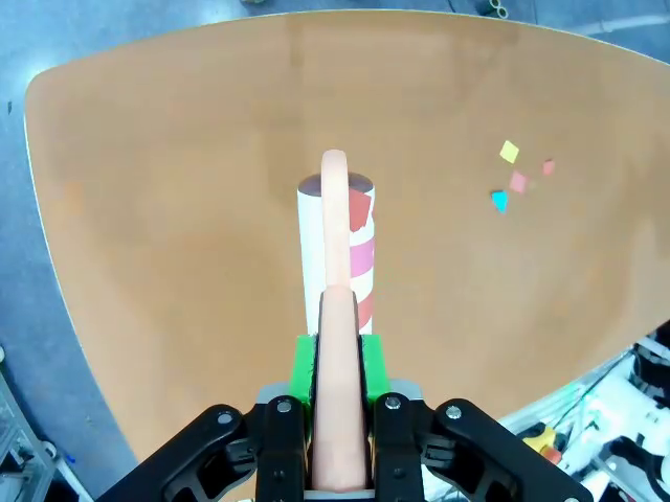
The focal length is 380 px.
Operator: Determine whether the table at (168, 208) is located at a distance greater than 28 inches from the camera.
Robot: no
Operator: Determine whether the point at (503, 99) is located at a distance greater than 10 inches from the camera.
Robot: yes
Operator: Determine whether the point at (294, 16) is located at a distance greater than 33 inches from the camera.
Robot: no
